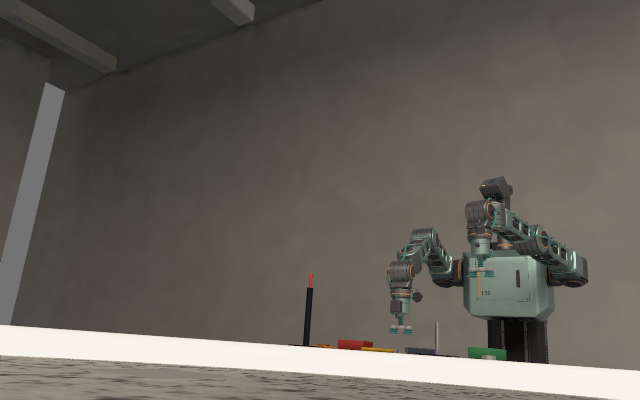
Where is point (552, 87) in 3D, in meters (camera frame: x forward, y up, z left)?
(3.528, 0.791, -1.635)

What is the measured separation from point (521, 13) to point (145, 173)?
417.1 centimetres

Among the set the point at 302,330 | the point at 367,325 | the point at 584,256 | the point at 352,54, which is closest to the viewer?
the point at 584,256

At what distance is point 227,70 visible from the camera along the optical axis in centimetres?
547.1

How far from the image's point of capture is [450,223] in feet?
11.973

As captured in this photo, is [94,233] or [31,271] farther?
[31,271]

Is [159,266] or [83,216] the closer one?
[159,266]

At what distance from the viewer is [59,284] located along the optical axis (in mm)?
6035

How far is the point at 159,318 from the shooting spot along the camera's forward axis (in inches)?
195.69

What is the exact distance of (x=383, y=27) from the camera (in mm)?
4483

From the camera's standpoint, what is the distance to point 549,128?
3.461 metres

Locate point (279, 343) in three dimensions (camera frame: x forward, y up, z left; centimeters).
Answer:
(414.4, -118.5, 33.5)

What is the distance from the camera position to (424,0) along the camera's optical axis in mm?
4325

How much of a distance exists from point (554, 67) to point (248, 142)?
9.175 feet

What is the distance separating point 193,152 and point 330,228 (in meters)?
2.026

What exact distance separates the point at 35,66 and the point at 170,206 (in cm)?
279.6

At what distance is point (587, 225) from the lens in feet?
10.394

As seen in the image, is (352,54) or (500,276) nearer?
(500,276)

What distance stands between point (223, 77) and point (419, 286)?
322.0 cm

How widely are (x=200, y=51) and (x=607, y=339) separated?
193.76 inches

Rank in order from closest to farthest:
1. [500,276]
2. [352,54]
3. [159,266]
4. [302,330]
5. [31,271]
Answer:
[500,276] < [302,330] < [352,54] < [159,266] < [31,271]

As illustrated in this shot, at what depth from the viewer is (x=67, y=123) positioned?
22.967 feet

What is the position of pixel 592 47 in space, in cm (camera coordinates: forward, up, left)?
(345.8, 105.1, -187.8)
